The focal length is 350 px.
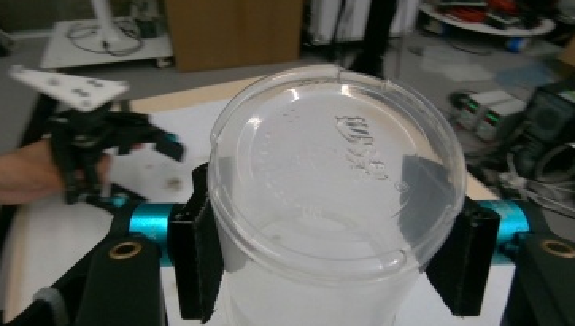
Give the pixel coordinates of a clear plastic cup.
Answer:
(334, 217)

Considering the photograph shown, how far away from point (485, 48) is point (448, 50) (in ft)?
0.94

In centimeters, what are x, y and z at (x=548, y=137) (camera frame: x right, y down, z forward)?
(99.8, -9.7, 133.0)

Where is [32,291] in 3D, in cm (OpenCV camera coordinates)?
(-25.7, 13.0, 33.8)

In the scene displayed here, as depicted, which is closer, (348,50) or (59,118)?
(59,118)

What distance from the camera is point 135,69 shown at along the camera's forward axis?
1932 millimetres

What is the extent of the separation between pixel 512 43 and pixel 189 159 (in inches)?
108.25

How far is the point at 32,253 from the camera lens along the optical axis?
1.224ft

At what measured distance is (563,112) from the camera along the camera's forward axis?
126.3cm

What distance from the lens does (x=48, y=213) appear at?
411 millimetres

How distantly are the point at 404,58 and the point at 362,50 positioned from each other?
0.99 metres

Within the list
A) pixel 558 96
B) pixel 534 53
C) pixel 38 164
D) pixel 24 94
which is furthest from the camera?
pixel 534 53

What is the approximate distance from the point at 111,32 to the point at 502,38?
269.6 centimetres

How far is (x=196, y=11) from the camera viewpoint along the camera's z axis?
174.0cm

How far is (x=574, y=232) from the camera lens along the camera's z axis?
1.26 meters

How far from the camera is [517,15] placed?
241.4 centimetres

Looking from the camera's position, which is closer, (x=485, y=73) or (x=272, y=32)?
(x=272, y=32)

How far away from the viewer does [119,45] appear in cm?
193.5
